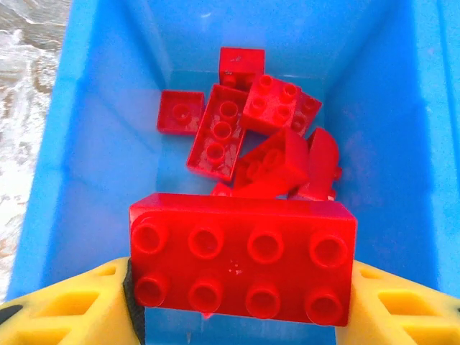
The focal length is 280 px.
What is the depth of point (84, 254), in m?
0.12
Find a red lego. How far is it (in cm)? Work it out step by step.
Pixel: (256, 258)
Edge pixels: (131, 248), (351, 264)
Size in the image = sqrt((351 - 131)^2 + (264 - 248)^2) = 221 px
Real size ≈ 6.0 cm
Depth = focal length * real size / size in the image = 280 * 6.0 / 221 = 7.6 cm
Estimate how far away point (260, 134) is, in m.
0.21
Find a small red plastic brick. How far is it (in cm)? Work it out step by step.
Pixel: (181, 107)
Edge pixels: (179, 133), (181, 91)
Size in the image = sqrt((181 - 179)^2 + (133 - 91)^2) = 42 px
Real size ≈ 3.2 cm
Depth = focal length * real size / size in the image = 280 * 3.2 / 42 = 21.3 cm
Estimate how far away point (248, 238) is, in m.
0.07
